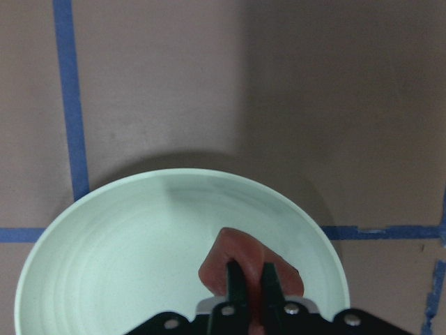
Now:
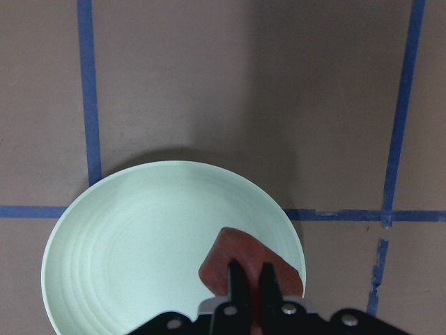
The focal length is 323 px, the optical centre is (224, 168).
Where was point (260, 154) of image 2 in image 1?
[289, 158]
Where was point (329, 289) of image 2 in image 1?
hidden
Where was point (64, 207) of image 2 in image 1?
[42, 229]
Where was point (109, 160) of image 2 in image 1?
[98, 168]
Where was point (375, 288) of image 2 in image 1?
[430, 320]
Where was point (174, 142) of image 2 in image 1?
[179, 144]
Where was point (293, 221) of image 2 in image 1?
[330, 241]
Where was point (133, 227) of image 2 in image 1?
[130, 253]
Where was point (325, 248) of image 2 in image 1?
[370, 272]
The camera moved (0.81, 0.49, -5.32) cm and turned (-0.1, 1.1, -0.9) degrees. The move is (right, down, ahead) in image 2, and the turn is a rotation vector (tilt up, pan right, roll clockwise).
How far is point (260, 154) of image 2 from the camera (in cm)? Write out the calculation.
Match in image 1: (289, 158)
Lens distortion: small
With the camera's turn undone = (289, 158) rotated by (0.1, -1.1, 0.9) degrees = (283, 158)
Disparity in x = 283 - 260 = 23 px
Pixels from centre = 283 - 224 = 59 px
Depth = (focal length · move right - pixels from centre · move ahead) / disparity = (323 · 0.81 - 59 · (-5.32)) / 23 = (261.63 - (-313.88)) / 23 = 575.51 / 23 = 25.0 cm
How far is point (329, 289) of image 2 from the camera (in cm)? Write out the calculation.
Match in image 1: hidden, so can't triangulate
Depth by eye ≈ 28.8 cm
